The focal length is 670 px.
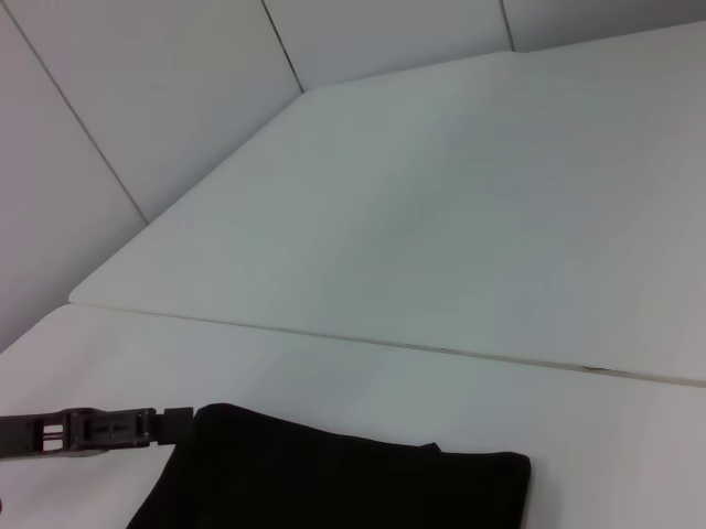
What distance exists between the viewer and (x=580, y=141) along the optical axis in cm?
69.1

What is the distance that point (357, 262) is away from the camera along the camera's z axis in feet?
2.193

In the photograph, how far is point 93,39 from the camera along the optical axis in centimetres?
93.4

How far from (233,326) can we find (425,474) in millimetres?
304

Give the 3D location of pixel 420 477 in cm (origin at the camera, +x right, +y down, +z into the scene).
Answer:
(3.8, 13.2, 41.8)

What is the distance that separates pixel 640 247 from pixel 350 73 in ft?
2.418

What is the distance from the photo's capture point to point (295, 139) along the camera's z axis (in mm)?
1050

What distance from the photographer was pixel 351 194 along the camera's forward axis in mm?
804

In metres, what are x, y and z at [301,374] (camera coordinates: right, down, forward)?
(-0.048, 0.090, 0.558)

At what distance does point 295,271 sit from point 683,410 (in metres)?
0.412

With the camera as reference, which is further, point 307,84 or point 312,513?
point 307,84

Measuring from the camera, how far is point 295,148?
1.017 m

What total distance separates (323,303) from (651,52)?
1.648 ft

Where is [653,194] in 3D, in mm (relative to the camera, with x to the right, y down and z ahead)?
(249, -61, 571)

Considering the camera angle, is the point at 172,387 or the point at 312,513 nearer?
the point at 312,513

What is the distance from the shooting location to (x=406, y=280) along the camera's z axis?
610 millimetres

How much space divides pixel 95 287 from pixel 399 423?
1.848ft

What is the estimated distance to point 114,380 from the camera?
2.194ft

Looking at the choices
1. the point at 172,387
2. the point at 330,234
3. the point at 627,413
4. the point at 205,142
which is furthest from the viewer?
the point at 205,142

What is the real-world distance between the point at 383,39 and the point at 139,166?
0.427m

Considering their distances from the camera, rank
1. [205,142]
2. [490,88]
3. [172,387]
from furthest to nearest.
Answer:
[205,142] → [490,88] → [172,387]

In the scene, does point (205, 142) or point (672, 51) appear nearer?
point (672, 51)

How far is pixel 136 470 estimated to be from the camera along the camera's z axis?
1.771ft
